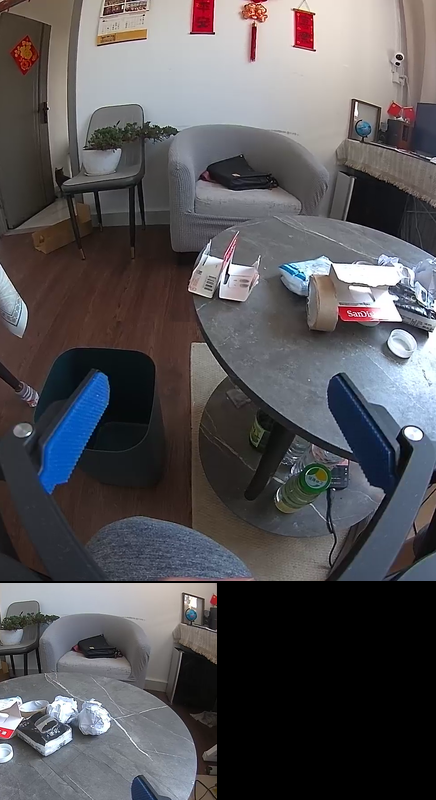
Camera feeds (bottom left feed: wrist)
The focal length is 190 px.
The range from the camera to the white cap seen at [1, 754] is 21.1 centimeters.
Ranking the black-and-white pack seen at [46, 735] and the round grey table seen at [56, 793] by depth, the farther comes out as the black-and-white pack.
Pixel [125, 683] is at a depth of 49.8 centimeters.
